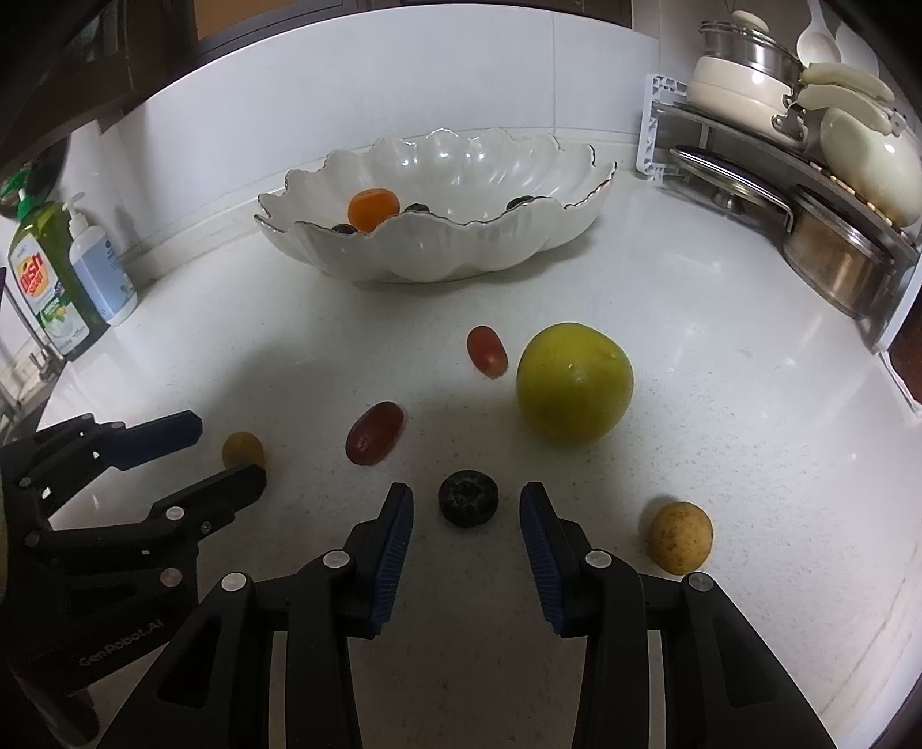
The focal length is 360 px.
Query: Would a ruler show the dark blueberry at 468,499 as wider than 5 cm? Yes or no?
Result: no
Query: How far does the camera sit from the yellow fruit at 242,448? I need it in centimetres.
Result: 13.9
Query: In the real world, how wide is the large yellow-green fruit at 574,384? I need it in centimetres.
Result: 4.6
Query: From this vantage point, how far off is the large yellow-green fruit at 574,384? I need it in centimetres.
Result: 12.2
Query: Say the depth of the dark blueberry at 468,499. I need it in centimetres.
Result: 12.4
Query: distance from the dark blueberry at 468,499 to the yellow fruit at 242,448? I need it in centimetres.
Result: 10.5
